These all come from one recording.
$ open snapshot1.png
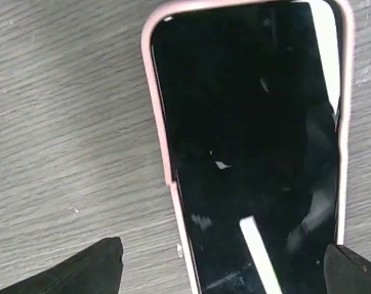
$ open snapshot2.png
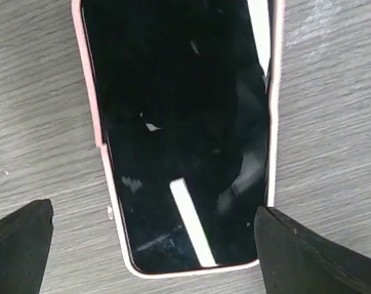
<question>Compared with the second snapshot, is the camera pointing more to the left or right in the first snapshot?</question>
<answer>left</answer>
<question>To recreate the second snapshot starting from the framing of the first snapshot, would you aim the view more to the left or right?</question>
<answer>right</answer>
